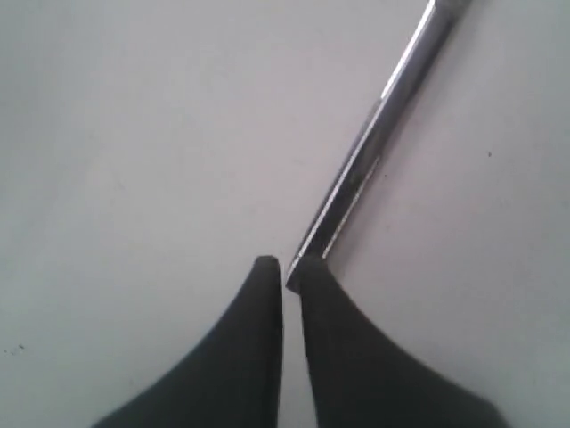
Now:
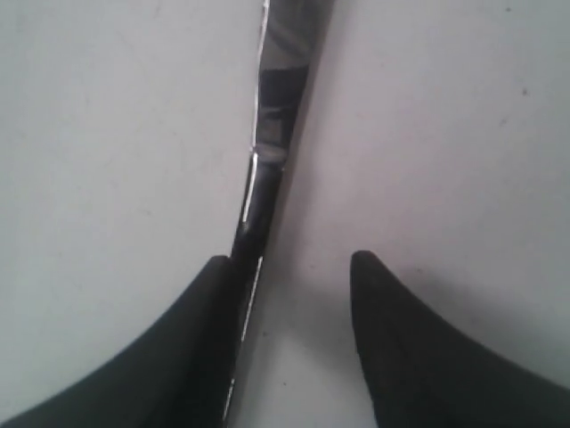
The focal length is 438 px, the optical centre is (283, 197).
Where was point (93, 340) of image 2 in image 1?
[246, 163]
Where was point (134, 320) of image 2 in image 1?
[288, 154]
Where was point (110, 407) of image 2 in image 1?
on the gripper
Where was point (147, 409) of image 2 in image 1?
on the gripper
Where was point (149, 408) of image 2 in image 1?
on the gripper
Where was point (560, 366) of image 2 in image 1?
out of view
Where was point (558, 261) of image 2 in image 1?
out of view
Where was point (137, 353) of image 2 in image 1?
on the gripper
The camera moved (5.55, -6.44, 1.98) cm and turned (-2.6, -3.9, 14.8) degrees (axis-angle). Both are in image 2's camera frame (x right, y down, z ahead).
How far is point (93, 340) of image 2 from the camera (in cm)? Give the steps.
Same point in image 1: (246, 163)
Lens distortion: small
Without the rotation = (246, 163) rotated by (2.6, 3.9, -14.8) degrees = (265, 150)
Parallax in y = 150 − 340 = -190 px
Pixels from centre = 150 − 197 = -47 px
Depth = (focal length × move down − pixels from centre × move ahead) ÷ parallax = (438 × (-6.44) − (-47) × 1.98) ÷ (-190) = (-2820.72 − (-93.06)) ÷ (-190) = -2727.66 ÷ (-190) = 14.4 cm
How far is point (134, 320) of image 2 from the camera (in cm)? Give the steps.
Same point in image 1: (288, 154)
Lens distortion: small
Without the rotation = (288, 154) rotated by (2.6, 3.9, -14.8) degrees = (304, 130)
Parallax in y = 130 − 320 = -190 px
Pixels from centre = 130 − 197 = -67 px
Depth = (focal length × move down − pixels from centre × move ahead) ÷ parallax = (438 × (-6.44) − (-67) × 1.98) ÷ (-190) = (-2820.72 − (-132.66)) ÷ (-190) = -2688.06 ÷ (-190) = 14.1 cm
